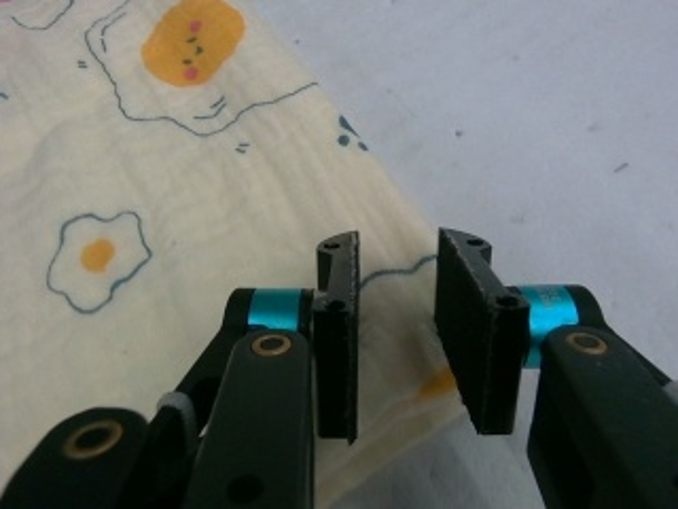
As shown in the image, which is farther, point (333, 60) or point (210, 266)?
point (333, 60)

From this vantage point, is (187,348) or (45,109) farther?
(45,109)

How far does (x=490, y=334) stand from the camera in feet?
0.228

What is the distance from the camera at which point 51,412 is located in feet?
0.307

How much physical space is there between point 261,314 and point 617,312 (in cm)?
8.1

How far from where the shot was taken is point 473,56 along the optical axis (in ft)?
0.472

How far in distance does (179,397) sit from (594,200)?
0.356 ft

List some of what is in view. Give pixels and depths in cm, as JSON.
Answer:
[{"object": "cloth", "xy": [62, 160], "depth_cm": 14.3}]

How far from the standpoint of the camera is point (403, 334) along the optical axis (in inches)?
3.69

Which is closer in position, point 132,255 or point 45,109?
point 132,255

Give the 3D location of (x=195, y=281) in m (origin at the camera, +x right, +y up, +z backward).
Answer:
(-0.034, -0.006, -0.111)

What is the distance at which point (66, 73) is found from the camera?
16.3 centimetres

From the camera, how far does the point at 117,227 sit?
12.9 cm

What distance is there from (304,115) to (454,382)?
3.55 inches

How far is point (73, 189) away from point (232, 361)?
10.2cm

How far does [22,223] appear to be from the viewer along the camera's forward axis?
0.132 m

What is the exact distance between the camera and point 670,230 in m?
0.111

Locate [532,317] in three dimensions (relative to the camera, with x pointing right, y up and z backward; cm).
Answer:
(3.1, -1.0, -7.3)
